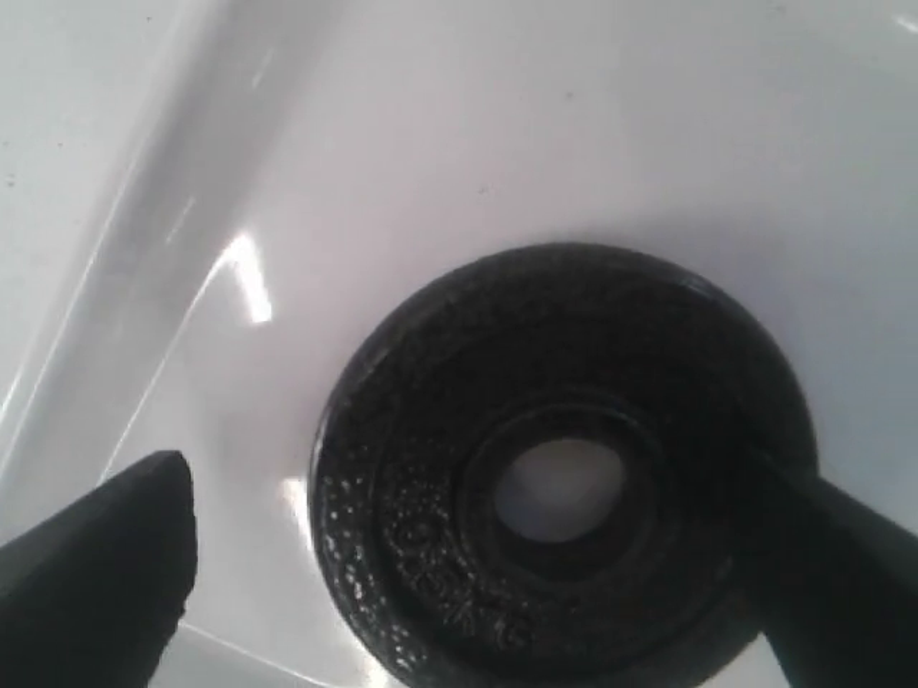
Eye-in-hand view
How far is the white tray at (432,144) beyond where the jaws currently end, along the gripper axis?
4 cm
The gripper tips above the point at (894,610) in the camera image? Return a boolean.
true
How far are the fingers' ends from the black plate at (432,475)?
1 cm
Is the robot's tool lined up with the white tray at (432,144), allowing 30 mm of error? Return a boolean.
false
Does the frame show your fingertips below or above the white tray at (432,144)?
below
